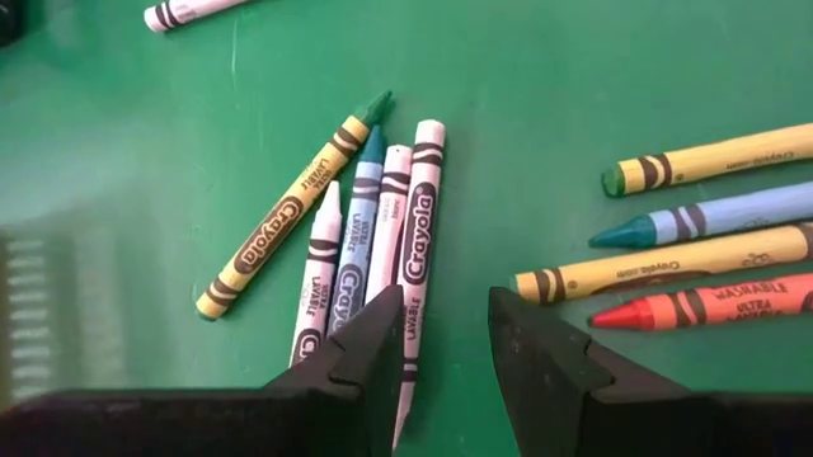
I want to know the distance between the gripper fingertips and the white crayon near (417,241). Reply in plain English.
Distance is 2.0 centimetres.
Which way is the yellow crayon near (661,264) from the gripper, left or right? Reply in plain English.
Right, judging by the image.
wrist view, how much up or down to line the jaws with the yellow crayon near (661,264)? Reply in plain English.
The yellow crayon near (661,264) is 1.3 centimetres up.
